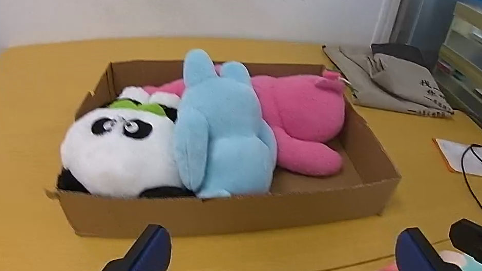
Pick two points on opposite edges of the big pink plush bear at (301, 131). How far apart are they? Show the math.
Real span ≈ 16.0 cm
Opposite edges: (297, 75), (305, 174)
Span in the image = sqrt((305 - 297)^2 + (174 - 75)^2) = 99 px
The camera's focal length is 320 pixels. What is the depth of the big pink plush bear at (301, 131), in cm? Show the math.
Depth = focal length * real span / span in the image = 320 * 16.0 / 99 = 51.7 cm
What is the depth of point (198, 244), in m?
0.36
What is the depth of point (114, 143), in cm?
29.5
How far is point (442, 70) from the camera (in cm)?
94.0
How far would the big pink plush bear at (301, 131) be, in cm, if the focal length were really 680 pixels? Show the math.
Depth = focal length * real span / span in the image = 680 * 16.0 / 99 = 109.9 cm
